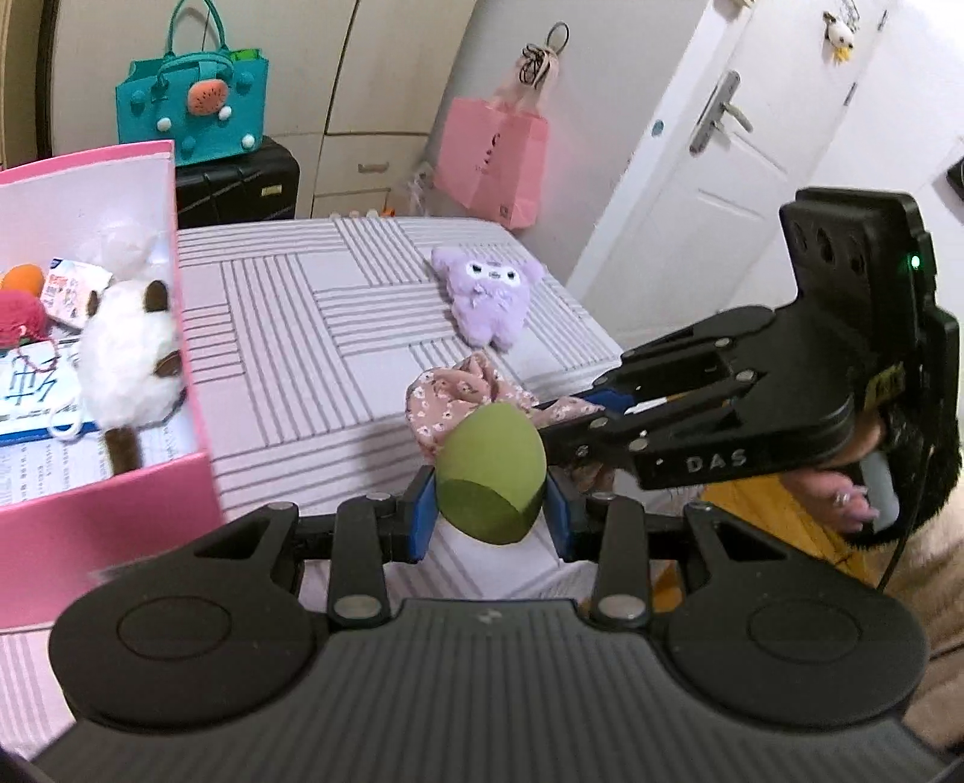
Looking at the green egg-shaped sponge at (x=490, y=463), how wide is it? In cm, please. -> ~3.4 cm
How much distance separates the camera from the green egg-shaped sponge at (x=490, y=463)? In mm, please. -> ~133 mm
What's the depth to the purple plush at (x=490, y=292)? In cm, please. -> ~36.4 cm
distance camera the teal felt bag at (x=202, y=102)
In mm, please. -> ~539 mm
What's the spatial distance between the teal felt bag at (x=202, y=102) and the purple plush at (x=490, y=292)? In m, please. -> ~0.639 m
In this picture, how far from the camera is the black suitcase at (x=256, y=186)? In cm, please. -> ~73.8 cm
